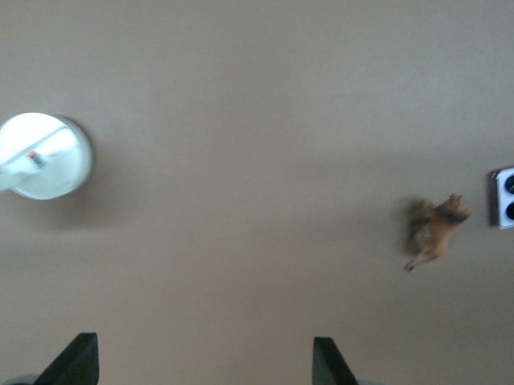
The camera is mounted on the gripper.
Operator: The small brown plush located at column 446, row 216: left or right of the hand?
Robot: right
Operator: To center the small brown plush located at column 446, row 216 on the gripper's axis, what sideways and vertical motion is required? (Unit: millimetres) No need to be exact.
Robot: 301 mm to the right, 39 mm up
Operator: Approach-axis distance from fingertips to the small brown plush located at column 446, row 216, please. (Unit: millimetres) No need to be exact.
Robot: roughly 326 mm
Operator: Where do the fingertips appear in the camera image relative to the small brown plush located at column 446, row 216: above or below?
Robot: below
